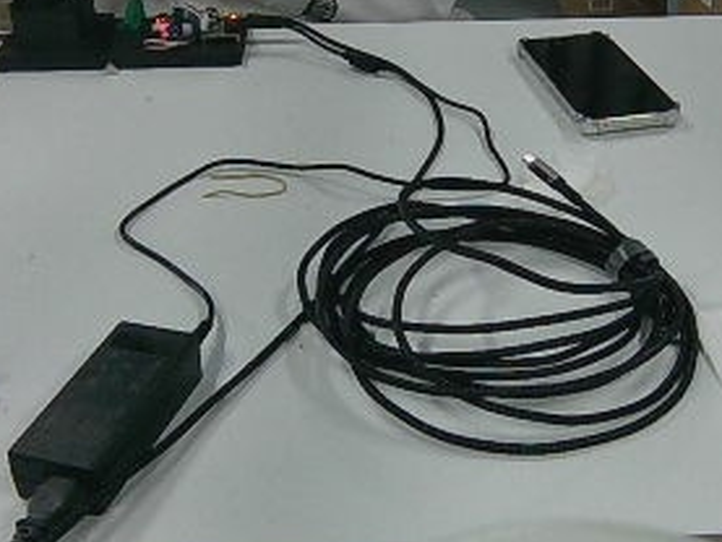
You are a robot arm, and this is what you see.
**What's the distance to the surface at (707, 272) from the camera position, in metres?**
0.706 metres

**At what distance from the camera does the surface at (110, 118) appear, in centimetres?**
91.1 centimetres

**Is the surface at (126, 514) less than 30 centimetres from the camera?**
No

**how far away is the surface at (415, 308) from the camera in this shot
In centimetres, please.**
68.9 centimetres

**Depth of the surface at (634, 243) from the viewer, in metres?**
0.705 metres

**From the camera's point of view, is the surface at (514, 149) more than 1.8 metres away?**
No

